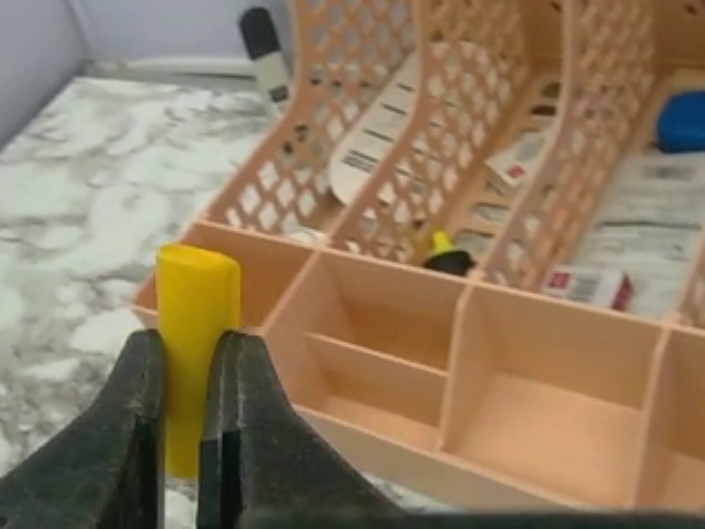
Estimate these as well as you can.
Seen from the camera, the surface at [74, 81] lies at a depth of 84.0cm.
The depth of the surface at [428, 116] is 49.0cm.
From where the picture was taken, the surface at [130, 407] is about 10.3cm away.
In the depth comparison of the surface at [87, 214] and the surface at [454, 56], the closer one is the surface at [454, 56].
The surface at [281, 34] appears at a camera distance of 69.6cm.
